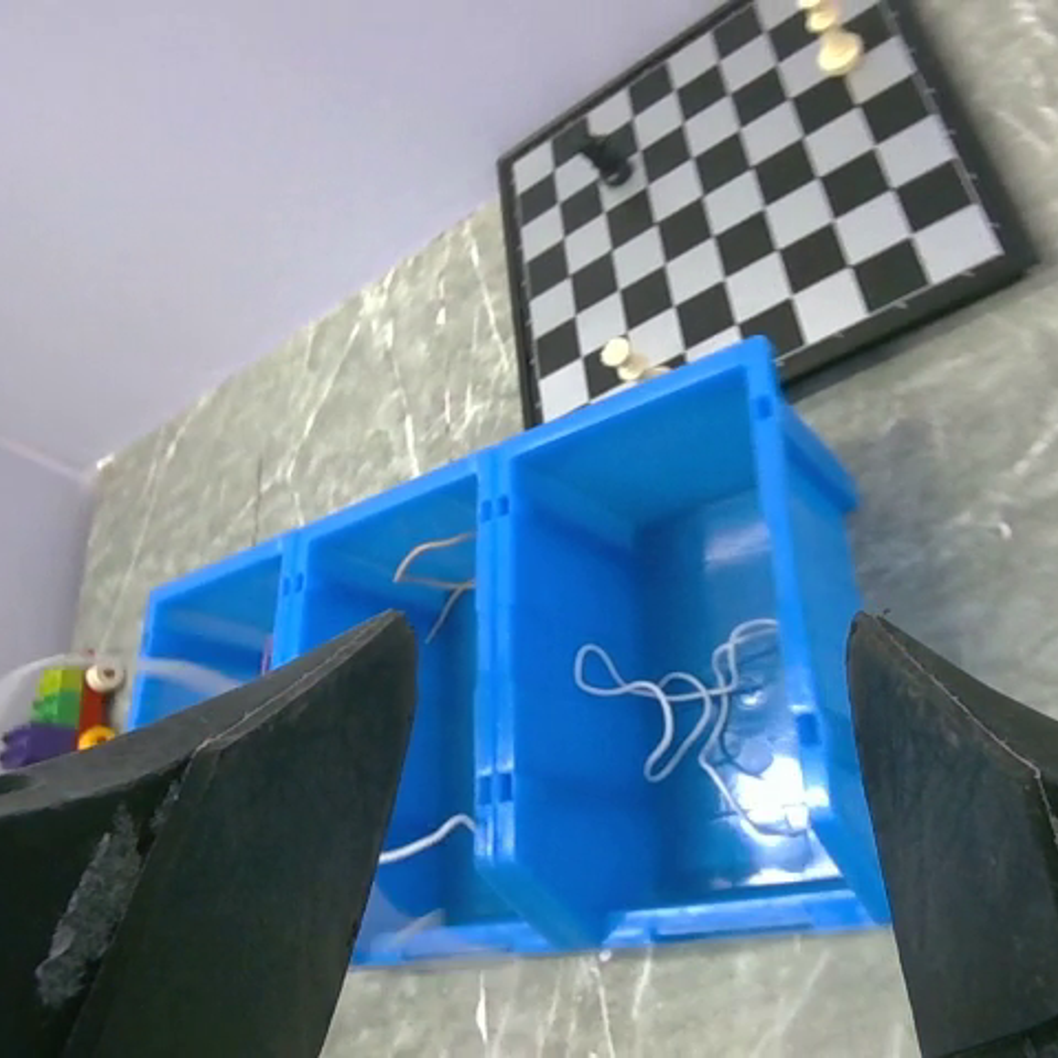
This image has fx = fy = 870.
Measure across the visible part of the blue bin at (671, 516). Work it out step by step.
Physical span ≈ 24.2 cm
Opposite edges: (646, 386), (690, 938)
Span in pixels = √((690 − 646)² + (938 − 386)²) = 554 px
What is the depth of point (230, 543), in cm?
74.7
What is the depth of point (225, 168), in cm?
65.7
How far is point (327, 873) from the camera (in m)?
0.109
